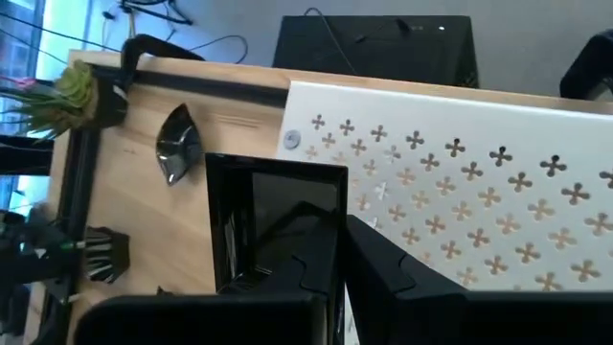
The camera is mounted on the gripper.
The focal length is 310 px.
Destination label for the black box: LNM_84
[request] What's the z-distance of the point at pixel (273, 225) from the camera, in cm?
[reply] 12.0 cm
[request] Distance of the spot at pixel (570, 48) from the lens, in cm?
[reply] 84.9 cm
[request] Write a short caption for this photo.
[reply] A robot gripper reaches over a workspace with an open black box, a white perforated panel and potted plants.
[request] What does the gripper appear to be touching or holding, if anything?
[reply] Possibly the edge of the black box
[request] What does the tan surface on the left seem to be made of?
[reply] It seems to be made of light-coloured wood.
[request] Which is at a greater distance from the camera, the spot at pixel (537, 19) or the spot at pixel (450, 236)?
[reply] the spot at pixel (537, 19)
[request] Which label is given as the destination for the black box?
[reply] The destination label for the black box is LNM_84.
